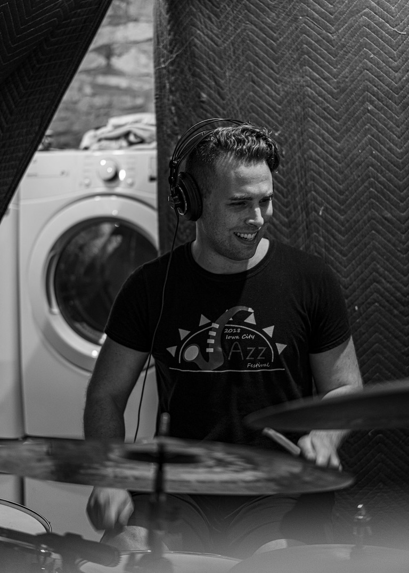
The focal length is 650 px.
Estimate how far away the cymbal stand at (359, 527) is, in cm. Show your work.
Endpoints: (362, 504), (358, 556)
Real span ≈ 5.8 cm
Span in the image = √((362 - 358)² + (556 - 504)²) = 52 px
Distance from the camera = focal length × real span / span in the image = 650 × 5.8 / 52 = 72.5 cm
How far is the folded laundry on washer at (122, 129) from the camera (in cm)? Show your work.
Endpoints: (81, 140), (155, 128)
Real span ≈ 25.9 cm
Span in the image = √((155 - 81)² + (140 - 128)²) = 75 px
Distance from the camera = focal length × real span / span in the image = 650 × 25.9 / 75 = 224.5 cm
